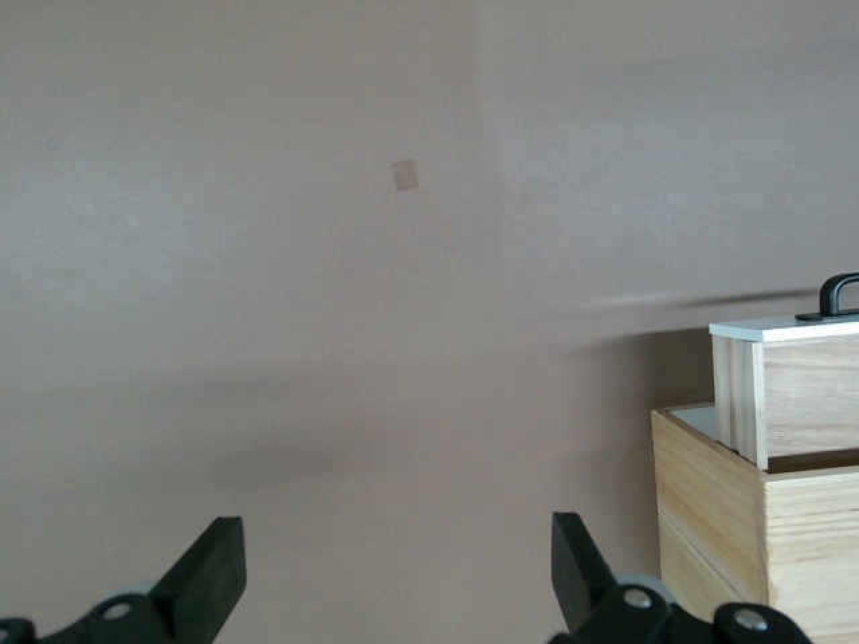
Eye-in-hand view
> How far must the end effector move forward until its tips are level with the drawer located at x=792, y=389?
The drawer located at x=792, y=389: 278 millimeters.
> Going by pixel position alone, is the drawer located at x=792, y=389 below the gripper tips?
No.
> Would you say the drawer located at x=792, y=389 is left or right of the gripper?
Pretty sure it's right.
